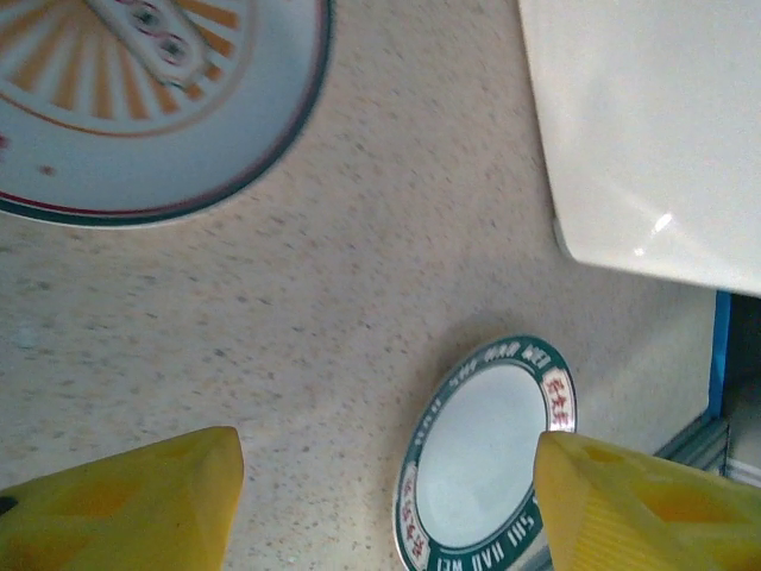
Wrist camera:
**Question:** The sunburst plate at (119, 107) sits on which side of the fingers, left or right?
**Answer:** Left.

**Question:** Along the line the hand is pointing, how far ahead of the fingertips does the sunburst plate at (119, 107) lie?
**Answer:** 11.3 centimeters.

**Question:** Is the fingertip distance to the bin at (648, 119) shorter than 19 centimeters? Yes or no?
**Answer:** No.

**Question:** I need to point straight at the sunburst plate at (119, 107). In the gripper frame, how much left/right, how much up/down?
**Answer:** Left 10.1 centimeters, up 5.4 centimeters.

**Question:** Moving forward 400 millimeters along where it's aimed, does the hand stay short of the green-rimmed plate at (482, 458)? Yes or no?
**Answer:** No.

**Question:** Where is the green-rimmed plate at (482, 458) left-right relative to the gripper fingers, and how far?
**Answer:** Right 6.8 centimeters.

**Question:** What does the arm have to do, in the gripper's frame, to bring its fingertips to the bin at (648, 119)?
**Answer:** Right 13.9 centimeters, up 4.0 centimeters, forward 19.5 centimeters.

